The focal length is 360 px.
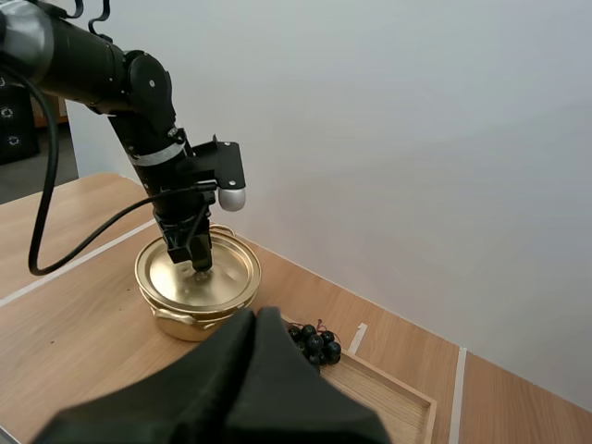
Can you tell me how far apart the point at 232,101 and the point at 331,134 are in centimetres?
18.4

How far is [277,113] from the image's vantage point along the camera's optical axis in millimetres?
578

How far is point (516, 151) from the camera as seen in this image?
1.475 feet

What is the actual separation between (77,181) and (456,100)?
0.75 metres

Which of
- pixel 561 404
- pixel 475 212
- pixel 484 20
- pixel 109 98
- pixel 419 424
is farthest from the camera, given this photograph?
pixel 561 404

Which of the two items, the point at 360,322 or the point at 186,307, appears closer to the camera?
the point at 186,307

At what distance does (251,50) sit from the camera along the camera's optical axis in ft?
1.80

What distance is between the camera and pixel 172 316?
451 millimetres

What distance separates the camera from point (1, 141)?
190.8 cm

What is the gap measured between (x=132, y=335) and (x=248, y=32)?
1.548 ft

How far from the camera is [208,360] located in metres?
0.08

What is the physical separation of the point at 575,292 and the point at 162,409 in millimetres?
597

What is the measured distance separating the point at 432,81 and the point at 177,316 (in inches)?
17.42

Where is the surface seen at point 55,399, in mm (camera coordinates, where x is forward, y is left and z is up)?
(404, 277, -198)

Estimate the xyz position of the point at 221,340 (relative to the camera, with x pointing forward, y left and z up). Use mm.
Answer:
(88, 19, -28)

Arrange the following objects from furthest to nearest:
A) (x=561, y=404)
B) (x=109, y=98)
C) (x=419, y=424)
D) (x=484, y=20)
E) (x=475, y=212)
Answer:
(x=561, y=404), (x=475, y=212), (x=419, y=424), (x=484, y=20), (x=109, y=98)

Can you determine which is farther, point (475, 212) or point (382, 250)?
point (382, 250)

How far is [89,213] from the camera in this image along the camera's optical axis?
2.264 ft

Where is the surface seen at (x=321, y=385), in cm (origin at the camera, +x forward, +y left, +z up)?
(6.8, -0.4, -3.0)

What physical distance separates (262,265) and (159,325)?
22.7cm

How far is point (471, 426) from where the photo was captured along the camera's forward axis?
48.7cm

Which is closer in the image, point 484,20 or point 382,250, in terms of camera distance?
point 484,20

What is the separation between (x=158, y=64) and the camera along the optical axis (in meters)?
0.35
